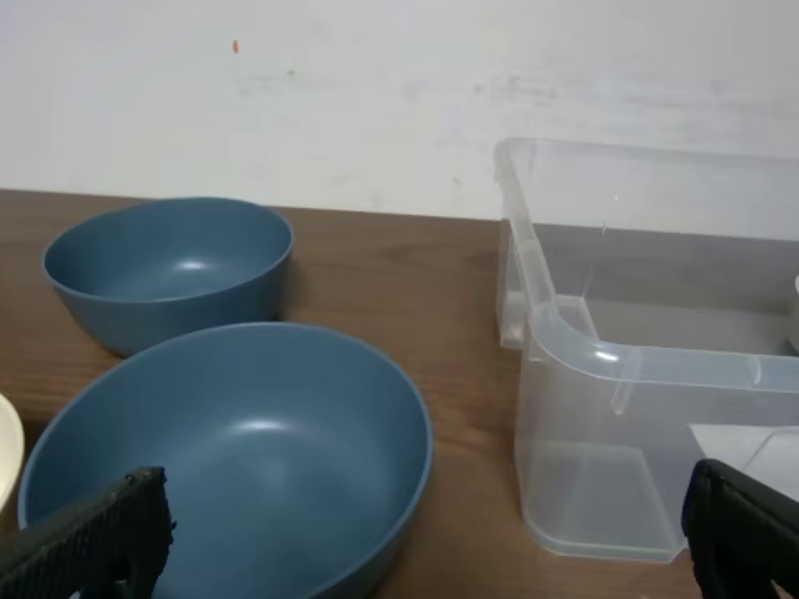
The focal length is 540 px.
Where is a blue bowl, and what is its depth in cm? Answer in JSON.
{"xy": [167, 268], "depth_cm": 46.2}
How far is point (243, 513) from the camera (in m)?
0.28
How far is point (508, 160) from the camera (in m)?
0.35
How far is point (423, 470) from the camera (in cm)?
21.8
